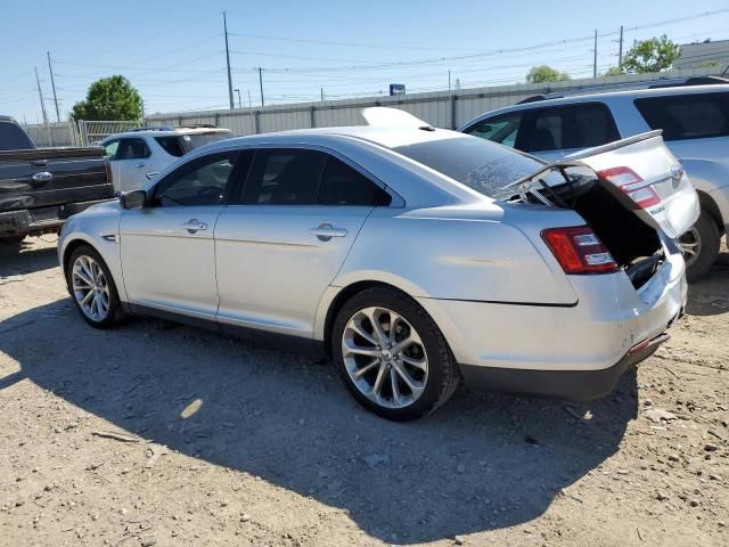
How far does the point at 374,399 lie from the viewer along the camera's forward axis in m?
3.43

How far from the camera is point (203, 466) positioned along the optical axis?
122 inches

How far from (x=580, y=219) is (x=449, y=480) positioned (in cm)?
139

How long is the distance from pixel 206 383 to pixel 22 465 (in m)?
1.16

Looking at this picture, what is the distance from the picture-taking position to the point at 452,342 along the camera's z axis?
3.04 meters

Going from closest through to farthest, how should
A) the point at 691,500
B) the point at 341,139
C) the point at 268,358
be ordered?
the point at 691,500
the point at 341,139
the point at 268,358

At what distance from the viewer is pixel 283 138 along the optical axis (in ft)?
13.1

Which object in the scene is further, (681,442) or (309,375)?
(309,375)

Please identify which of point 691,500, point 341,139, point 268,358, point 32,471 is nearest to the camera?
point 691,500

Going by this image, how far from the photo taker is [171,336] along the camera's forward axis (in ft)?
16.2

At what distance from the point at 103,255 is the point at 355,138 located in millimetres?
2579

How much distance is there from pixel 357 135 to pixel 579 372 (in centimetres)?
192

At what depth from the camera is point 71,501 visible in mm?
2857

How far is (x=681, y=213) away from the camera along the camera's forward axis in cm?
366

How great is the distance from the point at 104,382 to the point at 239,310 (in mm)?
1086

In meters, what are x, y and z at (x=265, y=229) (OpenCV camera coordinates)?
(-0.62, -0.28, 3.78)

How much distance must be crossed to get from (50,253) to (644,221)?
818 centimetres

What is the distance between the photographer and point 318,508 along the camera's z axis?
8.93 feet

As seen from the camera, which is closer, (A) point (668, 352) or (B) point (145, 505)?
(B) point (145, 505)

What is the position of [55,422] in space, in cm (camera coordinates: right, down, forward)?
(-187, 90, 363)

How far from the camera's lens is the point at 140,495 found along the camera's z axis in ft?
9.43

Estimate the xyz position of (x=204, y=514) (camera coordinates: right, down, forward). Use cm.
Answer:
(-72, 109, 272)
